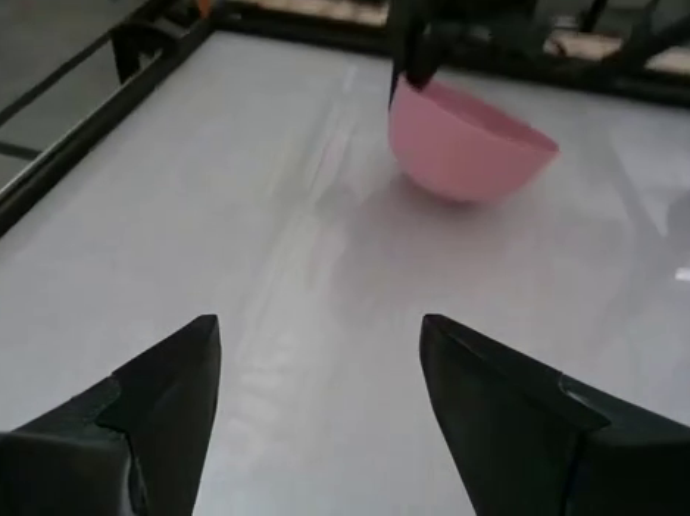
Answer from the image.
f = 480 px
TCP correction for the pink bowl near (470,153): Right by 0.137 m; up by 0.005 m
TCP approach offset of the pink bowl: 0.272 m
